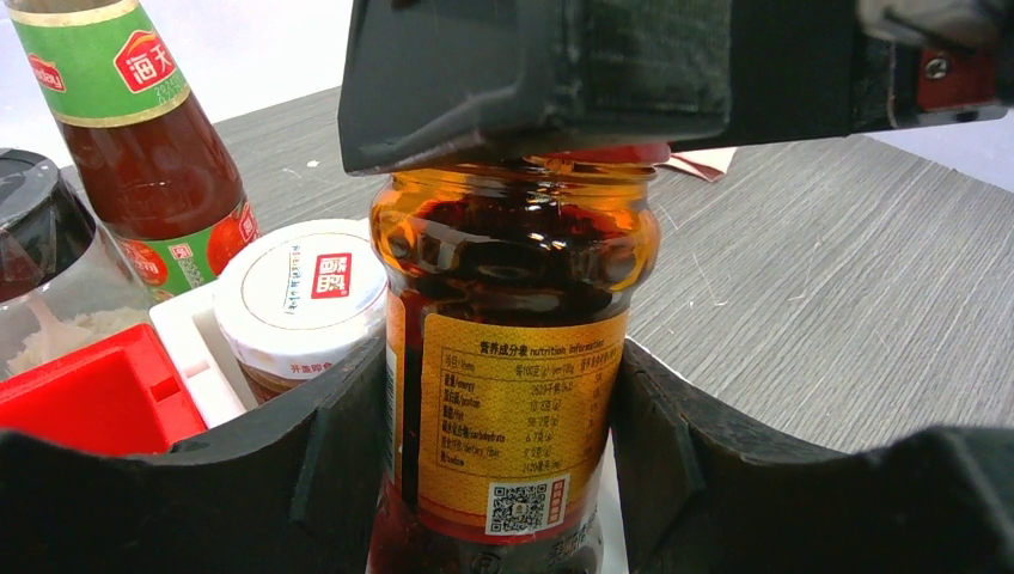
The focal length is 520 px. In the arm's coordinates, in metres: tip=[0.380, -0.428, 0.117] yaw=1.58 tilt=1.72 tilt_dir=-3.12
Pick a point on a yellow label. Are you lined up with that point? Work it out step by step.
Yellow label: pixel (517, 413)
Going straight down, the gripper lands at: (491, 505)
Offset right in the picture ≈ 0.004 m
Offset up in the picture ≈ -0.038 m (as if seen from straight overhead; perspective puts the point's pixel above the landing spot)
Picture right, in the arm's axes = (cos(yaw), sin(yaw)) = (cos(1.58), sin(1.58)) = (-0.009, 1.000)
Picture up, in the arm's axes = (-sin(yaw), cos(yaw)) = (-1.000, -0.009)
Move = offset right · picture right + offset up · picture up = 0.004 · (-0.009, 1.000) + (-0.038) · (-1.000, -0.009) = (0.038, 0.004) m
Target = tip + move = (0.380, -0.428) + (0.038, 0.004) = (0.418, -0.424) m
Distance to move = √(0.038² + 0.004²) = 0.038 m
Lined up (within 0.02 m)? 0.038 ≥ 0.02, so no
